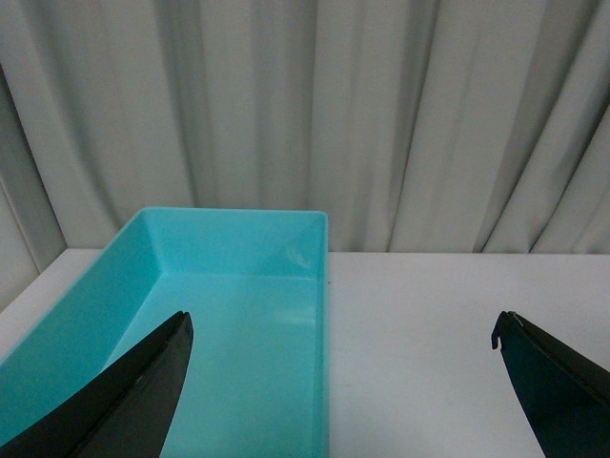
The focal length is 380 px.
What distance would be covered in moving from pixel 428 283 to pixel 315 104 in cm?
28.4

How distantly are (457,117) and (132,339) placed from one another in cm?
46.1

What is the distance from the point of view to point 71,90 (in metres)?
0.459

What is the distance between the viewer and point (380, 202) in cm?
54.1

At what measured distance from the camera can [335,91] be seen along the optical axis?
448mm

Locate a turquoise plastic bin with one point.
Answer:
[230,248]

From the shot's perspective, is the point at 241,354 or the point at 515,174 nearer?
the point at 241,354

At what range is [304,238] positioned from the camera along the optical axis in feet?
1.611

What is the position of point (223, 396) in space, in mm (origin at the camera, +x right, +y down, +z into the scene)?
(-79, 157, 368)

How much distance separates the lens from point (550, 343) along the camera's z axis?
0.279 ft

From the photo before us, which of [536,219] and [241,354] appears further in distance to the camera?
[536,219]

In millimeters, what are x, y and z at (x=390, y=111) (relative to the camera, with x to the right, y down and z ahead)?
(105, -151, 464)

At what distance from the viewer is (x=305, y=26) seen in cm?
42.3

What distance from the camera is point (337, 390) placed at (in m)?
0.379

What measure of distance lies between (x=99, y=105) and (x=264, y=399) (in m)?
0.399

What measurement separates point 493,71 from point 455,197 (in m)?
0.165

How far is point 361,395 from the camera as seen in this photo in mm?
375
